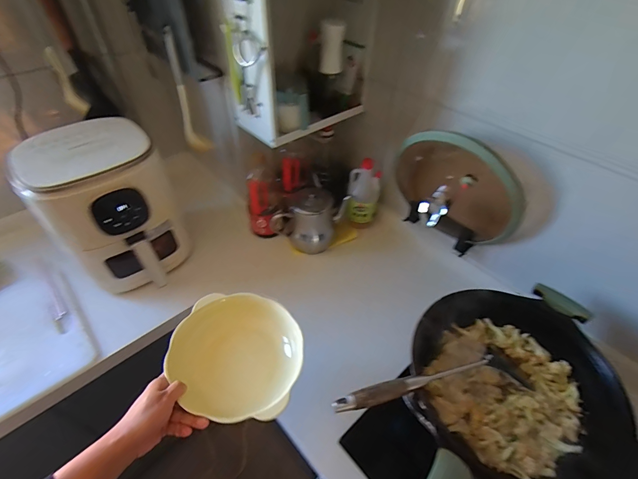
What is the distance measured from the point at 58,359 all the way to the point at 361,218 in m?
0.800

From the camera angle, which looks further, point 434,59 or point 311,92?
point 311,92

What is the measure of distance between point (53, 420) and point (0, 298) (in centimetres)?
33.8

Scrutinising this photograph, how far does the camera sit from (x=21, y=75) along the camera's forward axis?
78.5cm

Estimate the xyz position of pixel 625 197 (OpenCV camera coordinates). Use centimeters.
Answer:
(64.0, -8.8, 68.6)

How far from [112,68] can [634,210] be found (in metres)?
1.271

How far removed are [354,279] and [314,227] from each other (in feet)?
0.566

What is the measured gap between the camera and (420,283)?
869 millimetres

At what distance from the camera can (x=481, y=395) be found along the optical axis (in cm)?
58.2

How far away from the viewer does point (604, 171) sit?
27.91 inches

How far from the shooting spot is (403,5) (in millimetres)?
706

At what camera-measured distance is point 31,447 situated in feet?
2.303

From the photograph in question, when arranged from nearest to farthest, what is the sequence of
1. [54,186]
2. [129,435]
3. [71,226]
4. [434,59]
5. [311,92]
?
[129,435] → [54,186] → [71,226] → [434,59] → [311,92]

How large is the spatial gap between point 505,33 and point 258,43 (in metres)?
0.528

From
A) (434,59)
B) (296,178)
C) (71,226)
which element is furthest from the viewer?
(296,178)

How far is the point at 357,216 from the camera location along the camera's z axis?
965mm

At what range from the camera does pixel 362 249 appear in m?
0.914

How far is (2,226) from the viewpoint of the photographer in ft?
3.167

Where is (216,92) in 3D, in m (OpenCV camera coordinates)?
(-0.245, -0.351, 0.783)

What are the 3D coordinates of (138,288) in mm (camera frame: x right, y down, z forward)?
(-449, 123, 819)

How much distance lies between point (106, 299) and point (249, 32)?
2.229ft

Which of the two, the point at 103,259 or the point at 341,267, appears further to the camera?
the point at 341,267
